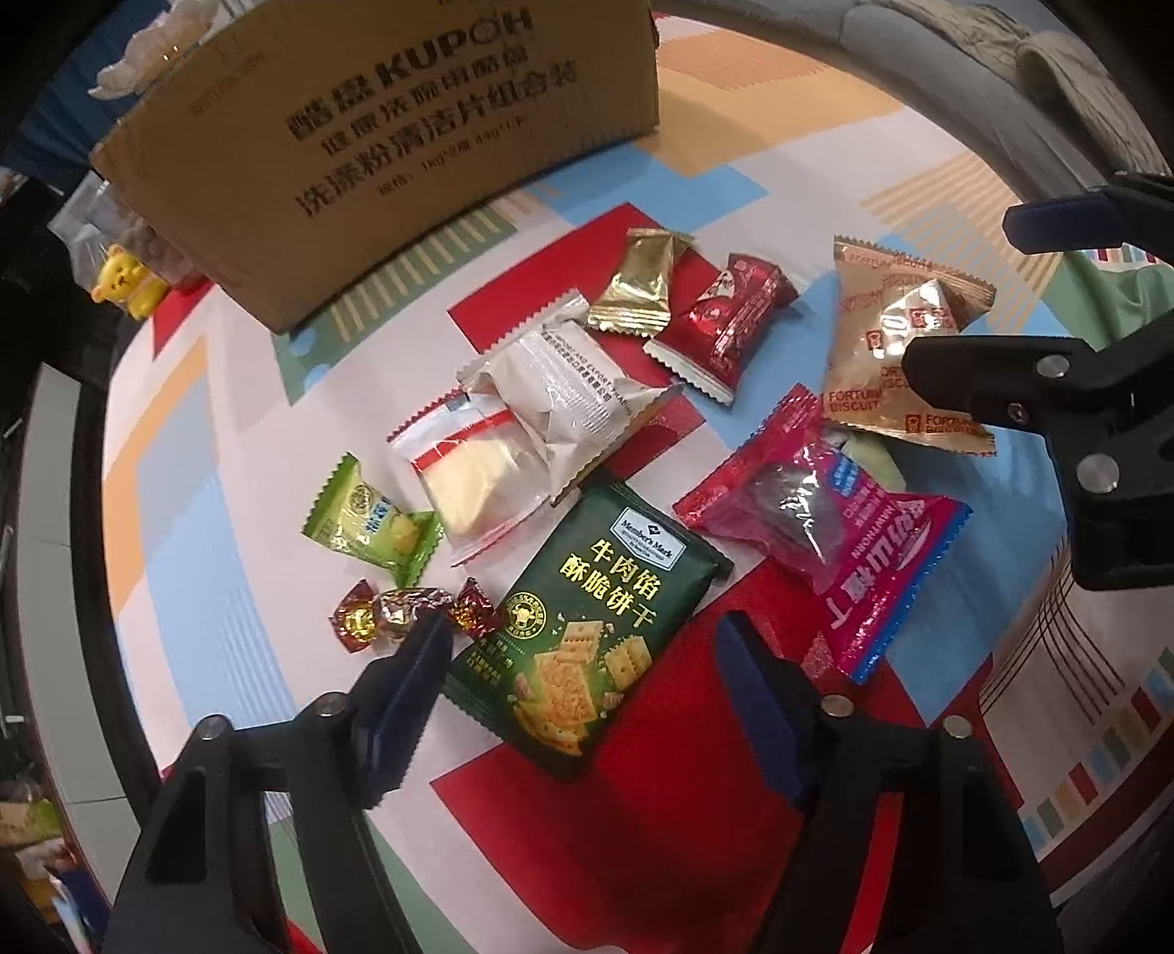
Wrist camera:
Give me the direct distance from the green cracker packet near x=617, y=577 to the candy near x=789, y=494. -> roughly 5.2 centimetres
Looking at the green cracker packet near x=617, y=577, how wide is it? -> Best guess: 4.5 centimetres.
